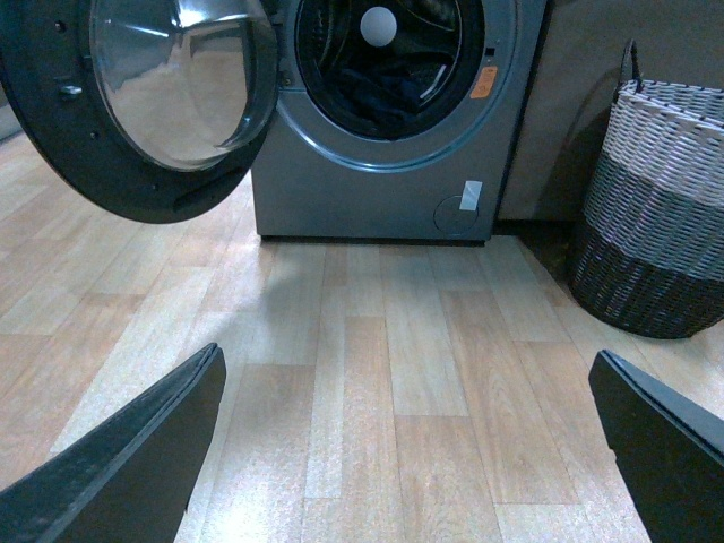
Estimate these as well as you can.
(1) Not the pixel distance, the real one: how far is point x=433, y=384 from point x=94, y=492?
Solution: The distance is about 78.4 cm.
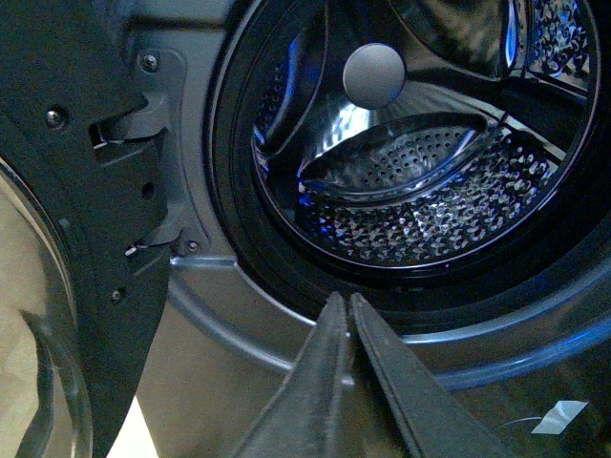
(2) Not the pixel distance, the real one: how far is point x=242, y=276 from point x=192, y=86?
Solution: The distance is about 14.3 cm.
